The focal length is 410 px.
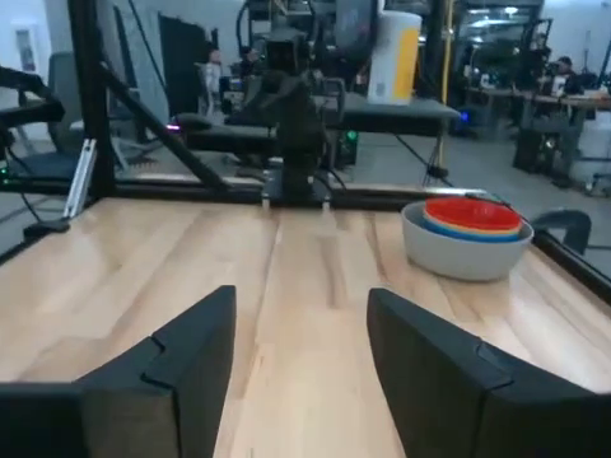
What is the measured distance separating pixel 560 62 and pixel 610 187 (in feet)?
4.591

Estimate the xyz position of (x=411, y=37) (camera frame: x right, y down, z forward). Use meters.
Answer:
(0.268, -0.487, 1.073)

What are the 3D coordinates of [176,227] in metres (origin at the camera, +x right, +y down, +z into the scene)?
(-0.204, -0.003, 0.636)

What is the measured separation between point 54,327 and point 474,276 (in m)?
0.468

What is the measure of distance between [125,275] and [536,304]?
1.573ft

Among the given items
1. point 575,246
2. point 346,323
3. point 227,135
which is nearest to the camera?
point 346,323

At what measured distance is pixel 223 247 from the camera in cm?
57.4

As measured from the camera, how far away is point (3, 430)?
3.2cm

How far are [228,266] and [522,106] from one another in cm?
507.2

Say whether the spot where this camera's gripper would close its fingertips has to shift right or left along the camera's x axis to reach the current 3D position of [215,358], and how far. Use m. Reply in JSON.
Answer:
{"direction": "left", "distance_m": 0.019}

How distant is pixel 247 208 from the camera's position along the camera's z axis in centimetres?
73.9

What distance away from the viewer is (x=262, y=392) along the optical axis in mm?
328

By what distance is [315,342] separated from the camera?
39.1 cm

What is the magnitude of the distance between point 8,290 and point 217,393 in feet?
1.554

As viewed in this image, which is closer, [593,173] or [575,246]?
[575,246]

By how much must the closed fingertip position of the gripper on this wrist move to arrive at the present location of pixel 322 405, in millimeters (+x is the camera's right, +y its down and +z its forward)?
(11, 118, 212)

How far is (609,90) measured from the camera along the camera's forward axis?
416.1cm

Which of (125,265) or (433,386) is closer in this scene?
(433,386)

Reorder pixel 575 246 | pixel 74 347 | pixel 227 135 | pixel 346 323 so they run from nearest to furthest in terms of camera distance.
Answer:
1. pixel 74 347
2. pixel 346 323
3. pixel 575 246
4. pixel 227 135

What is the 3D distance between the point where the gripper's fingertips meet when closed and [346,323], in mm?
326

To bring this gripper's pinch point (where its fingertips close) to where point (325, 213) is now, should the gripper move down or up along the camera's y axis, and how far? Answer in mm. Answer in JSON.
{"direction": "up", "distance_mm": 47}

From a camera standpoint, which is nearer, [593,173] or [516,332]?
[516,332]

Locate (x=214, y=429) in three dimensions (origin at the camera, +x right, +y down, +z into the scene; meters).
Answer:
(-0.019, 0.041, 0.082)

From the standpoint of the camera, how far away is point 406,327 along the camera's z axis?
8.4cm

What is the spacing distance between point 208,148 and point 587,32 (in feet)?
15.611

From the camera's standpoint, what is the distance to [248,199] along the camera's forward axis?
29.86 inches

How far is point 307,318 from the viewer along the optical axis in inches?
16.84
